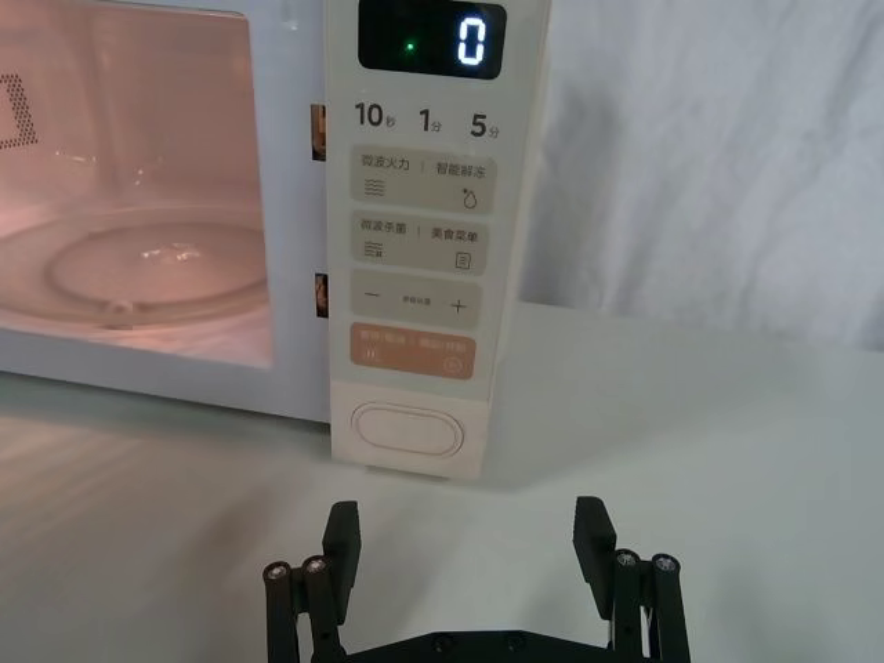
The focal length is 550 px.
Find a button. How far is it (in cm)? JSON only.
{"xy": [406, 430], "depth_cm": 27.8}
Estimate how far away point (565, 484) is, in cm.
31.4
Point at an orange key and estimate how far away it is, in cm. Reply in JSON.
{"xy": [412, 357], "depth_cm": 25.6}
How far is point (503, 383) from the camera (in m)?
0.398
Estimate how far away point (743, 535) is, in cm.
29.2
